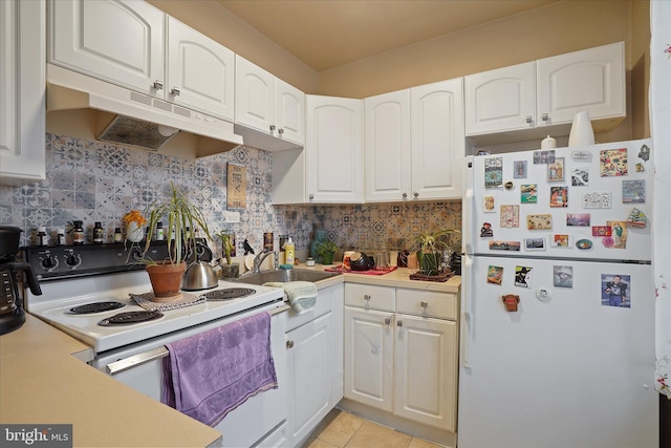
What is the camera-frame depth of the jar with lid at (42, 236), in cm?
120.6
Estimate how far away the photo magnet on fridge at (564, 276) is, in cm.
139.6
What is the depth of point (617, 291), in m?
1.31
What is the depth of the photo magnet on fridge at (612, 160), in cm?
131.7
